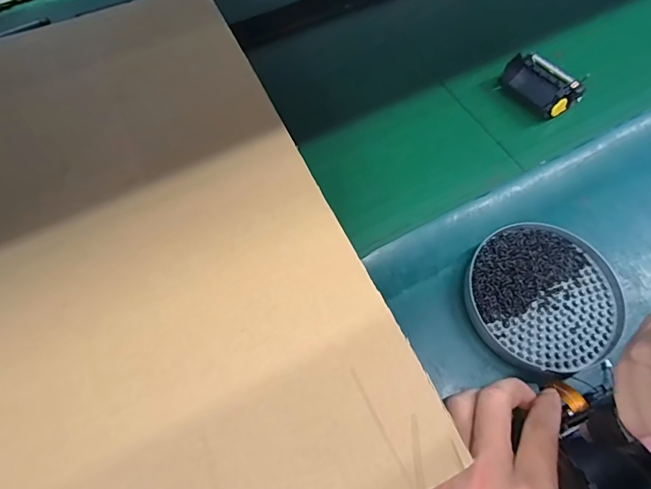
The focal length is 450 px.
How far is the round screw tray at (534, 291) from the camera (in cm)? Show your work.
Edge pixels: (464, 303), (625, 304)
True span ≈ 12.6 cm
Span in the image = √((625 - 464)² + (304 - 303)²) = 161 px
Depth = focal length × true span / span in the image = 450 × 12.6 / 161 = 35.2 cm
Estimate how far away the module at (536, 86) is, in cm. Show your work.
Edge pixels: (506, 64), (572, 106)
True span ≈ 8.1 cm
Span in the image = √((572 - 506)² + (106 - 64)²) = 78 px
Depth = focal length × true span / span in the image = 450 × 8.1 / 78 = 46.7 cm
